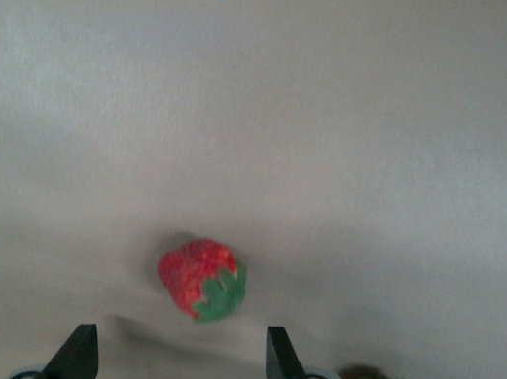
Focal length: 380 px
[INFO] the strawberry @ <203, 278> distance (gripper tips) (inches): 1.5
